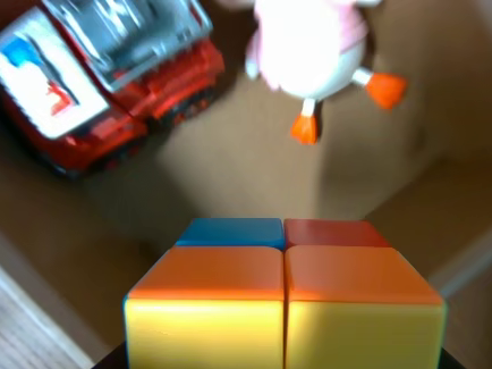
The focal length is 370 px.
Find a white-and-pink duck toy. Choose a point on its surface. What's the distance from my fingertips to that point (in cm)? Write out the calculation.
Where the fingertips would meet: pixel (279, 338), depth ≈ 9.5 cm
White-and-pink duck toy: pixel (307, 47), depth ≈ 16.9 cm
Forward = object depth − fingertip depth = 16.9 − 9.5 = 7.4 cm
Right of the fingertips ≈ 1.3 cm
Down from the fingertips ≈ -10.7 cm
Distance = √(forward² + right² + down²) = √(7.4² + 1.3² + (-10.7)²) = 13.1 cm
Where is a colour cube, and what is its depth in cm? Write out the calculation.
Pixel: (285, 317)
Opposite edges: (125, 313), (444, 313)
Span in pixels = 444 − 125 = 319 px
True span ≈ 5.0 cm
Distance = focal length × true span ÷ span in pixels = 370 × 5.0 ÷ 319 = 5.8 cm
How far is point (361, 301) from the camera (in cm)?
5.7
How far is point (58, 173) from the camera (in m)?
0.180
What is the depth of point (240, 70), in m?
0.208
